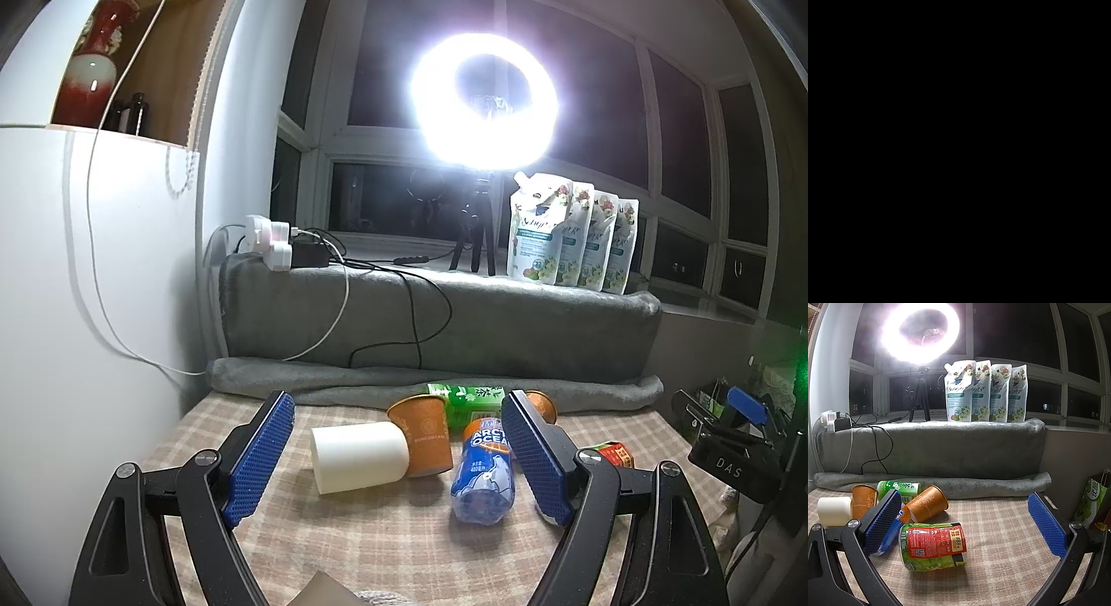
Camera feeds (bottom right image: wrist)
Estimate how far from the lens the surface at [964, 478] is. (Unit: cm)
~42.8 centimetres
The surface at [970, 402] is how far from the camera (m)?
~0.497 metres
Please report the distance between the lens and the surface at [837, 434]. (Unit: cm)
~40.2 centimetres
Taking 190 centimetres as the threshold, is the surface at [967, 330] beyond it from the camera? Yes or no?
no
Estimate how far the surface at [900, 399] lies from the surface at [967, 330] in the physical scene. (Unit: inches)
~31.6 inches
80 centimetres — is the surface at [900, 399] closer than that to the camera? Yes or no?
no
